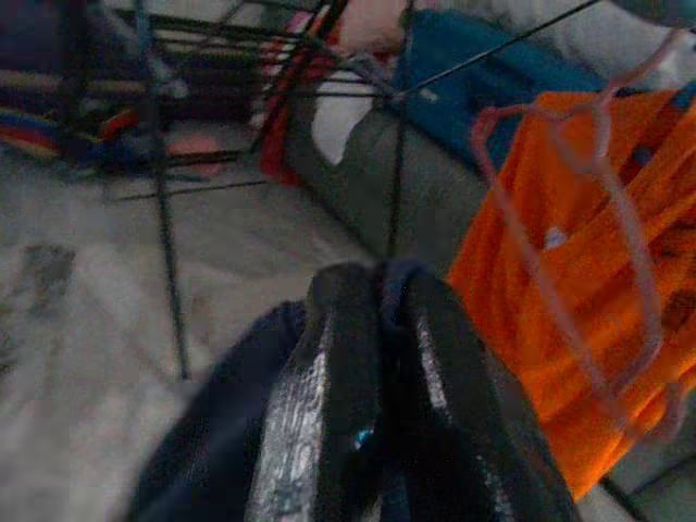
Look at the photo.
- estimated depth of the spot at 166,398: 812 millimeters
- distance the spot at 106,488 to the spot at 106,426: 104 millimeters
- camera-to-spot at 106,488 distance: 677 millimeters
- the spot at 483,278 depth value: 569 millimeters
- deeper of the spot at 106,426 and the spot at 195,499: The spot at 106,426
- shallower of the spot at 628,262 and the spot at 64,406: The spot at 628,262
